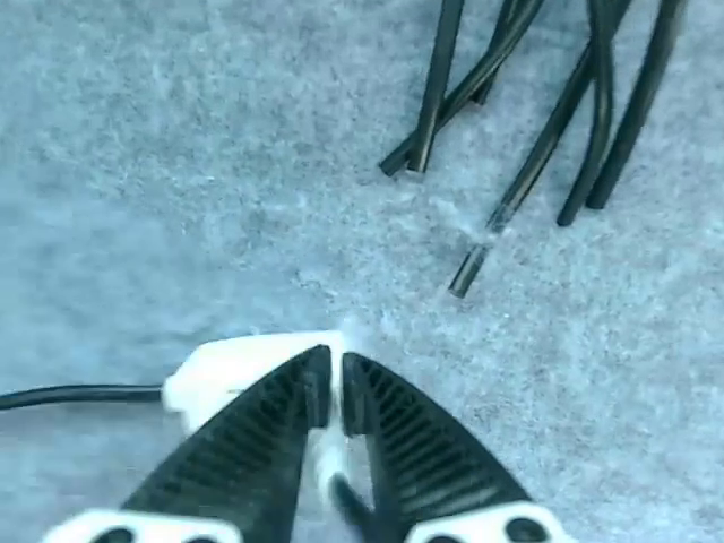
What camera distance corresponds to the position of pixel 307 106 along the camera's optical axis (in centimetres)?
13.4

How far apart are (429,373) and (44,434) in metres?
0.134

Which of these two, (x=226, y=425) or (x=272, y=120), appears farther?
(x=272, y=120)

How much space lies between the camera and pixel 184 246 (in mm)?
150

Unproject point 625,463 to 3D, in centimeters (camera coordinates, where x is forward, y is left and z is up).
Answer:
(15.8, -7.7, -5.9)

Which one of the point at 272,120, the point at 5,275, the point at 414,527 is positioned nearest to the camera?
the point at 414,527

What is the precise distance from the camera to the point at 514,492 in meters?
0.085

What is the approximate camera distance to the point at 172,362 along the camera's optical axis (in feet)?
0.535

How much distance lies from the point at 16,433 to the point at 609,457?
198 millimetres

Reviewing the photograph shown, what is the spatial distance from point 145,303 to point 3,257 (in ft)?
0.146

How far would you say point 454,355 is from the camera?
0.500ft

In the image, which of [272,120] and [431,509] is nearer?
[431,509]

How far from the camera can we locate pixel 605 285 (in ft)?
0.465

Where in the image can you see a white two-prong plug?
[243, 371]

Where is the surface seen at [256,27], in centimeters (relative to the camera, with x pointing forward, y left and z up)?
(13.0, 3.0, 6.2)

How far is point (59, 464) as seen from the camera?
179 mm

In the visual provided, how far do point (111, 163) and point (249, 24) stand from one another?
55 millimetres

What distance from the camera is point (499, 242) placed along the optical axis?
0.141m
